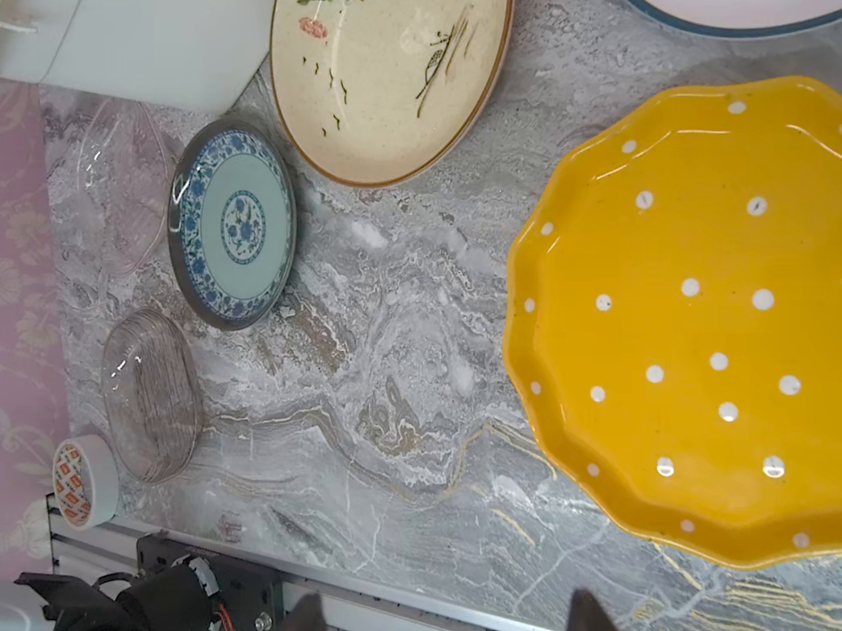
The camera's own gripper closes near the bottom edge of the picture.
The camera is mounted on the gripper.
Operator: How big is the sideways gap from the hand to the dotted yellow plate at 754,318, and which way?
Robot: right by 14.0 cm
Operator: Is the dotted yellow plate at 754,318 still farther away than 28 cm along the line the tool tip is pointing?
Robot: nope
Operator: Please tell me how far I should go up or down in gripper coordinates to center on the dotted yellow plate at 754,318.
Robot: down by 2.3 cm
